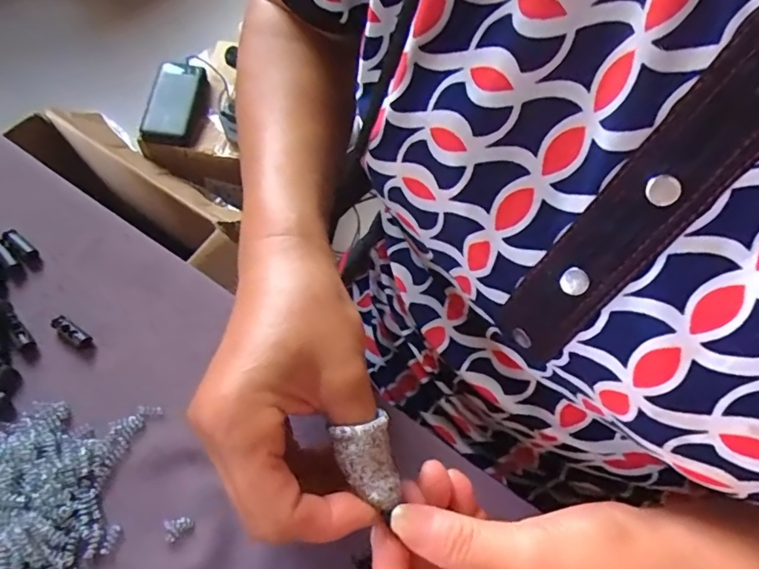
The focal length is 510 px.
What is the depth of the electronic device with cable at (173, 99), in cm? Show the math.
Endpoints: (188, 63), (162, 144)
True size ≈ 13.4 cm
Apparent size = √((188 − 162)² + (144 − 63)²) = 85 px
Distance = focal length × true size / apparent size = 510 × 13.4 / 85 = 80.4 cm
